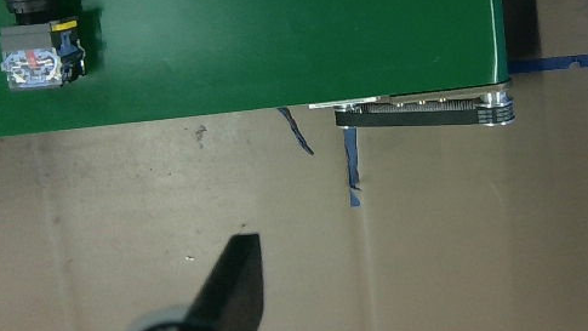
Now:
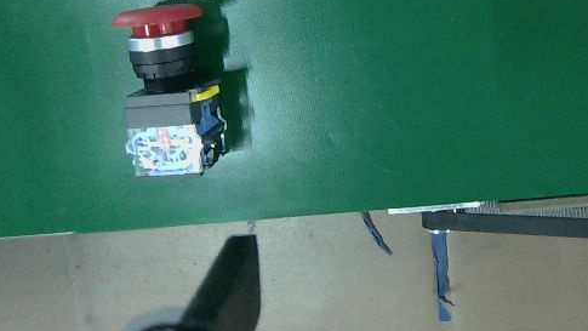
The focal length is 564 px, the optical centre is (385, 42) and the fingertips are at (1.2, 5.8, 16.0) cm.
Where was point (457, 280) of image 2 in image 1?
[365, 173]
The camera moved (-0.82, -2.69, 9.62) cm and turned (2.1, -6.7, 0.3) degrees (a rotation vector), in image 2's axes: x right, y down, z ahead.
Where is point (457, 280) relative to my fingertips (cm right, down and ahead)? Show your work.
Same point in image 1: (365, 173)
Lens distortion: small
With the camera's turn undone = (365, 173) rotated by (-2.1, 6.7, -0.3) degrees = (432, 195)
Shift in y = 195 - 280 = -85 px
Pixels from centre = 195 - 42 = 153 px
Depth = (focal length * move down - pixels from centre * move ahead) / shift = (564 * (-2.69) - 153 * 9.62) / (-85) = (-1517.16 - 1471.86) / (-85) = -2989.02 / (-85) = 35.2 cm
Right of the camera = (x - centre x) * depth / focal length = (457 - 385) * 35.2 / 564 = 4.5 cm
Down from the camera = (y - centre y) * depth / focal length = (280 - 42) * 35.2 / 564 = 14.9 cm
From the fingertips = (right, down, depth) - fingertips = (4.5, 14.9, 35.2) - (1.2, 5.8, 16.0) = (3.3, 9.1, 19.2) cm
Is that point where the fingertips would close? no
